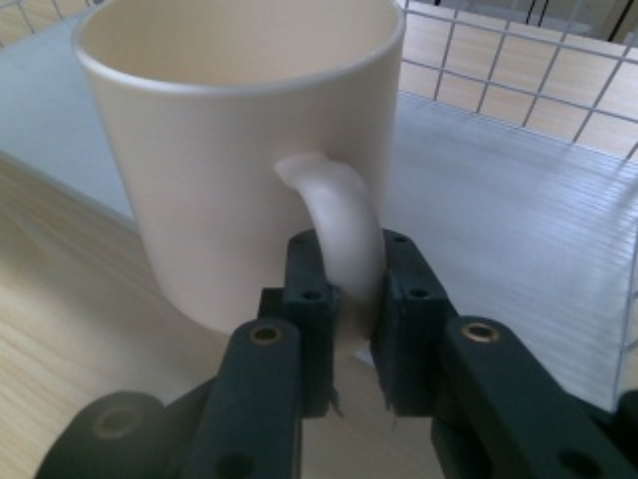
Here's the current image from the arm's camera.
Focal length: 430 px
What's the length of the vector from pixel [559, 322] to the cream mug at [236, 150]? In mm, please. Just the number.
135
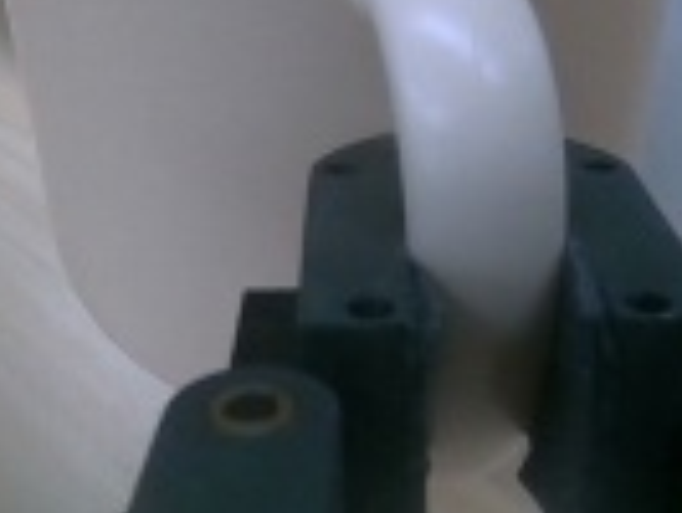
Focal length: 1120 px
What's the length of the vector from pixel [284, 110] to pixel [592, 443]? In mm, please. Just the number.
49
